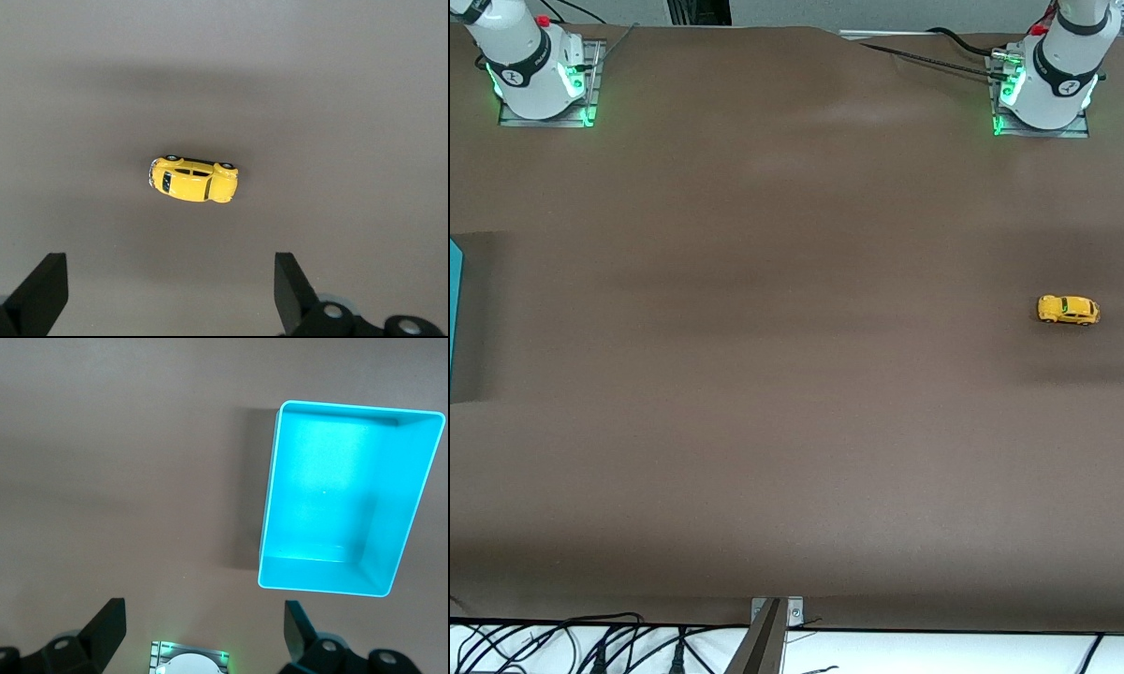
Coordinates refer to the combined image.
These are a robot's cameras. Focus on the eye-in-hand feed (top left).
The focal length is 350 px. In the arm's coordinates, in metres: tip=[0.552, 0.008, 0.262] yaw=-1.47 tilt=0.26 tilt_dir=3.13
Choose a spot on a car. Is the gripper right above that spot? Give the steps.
Car: at (194, 179)
Going straight down, the gripper lands at: (191, 100)
Error right in the picture ≈ 0.001 m
Error up in the picture ≈ -0.085 m
Picture right, in the arm's axes = (cos(yaw), sin(yaw)) = (cos(-1.47), sin(-1.47)) = (0.101, -0.995)
Picture up, in the arm's axes = (-sin(yaw), cos(yaw)) = (0.995, 0.101)
Move = error right × picture right + error up × picture up = 0.001 × (0.101, -0.995) + (-0.085) × (0.995, 0.101) = (-0.084, -0.010) m
Goal = tip + move = (0.552, 0.008) + (-0.084, -0.010) = (0.468, -0.002) m
Length of the move = √((-0.084)² + (-0.010)²) = 0.085 m
Lined up (within 0.02 m)? 0.085 ≥ 0.02, so no
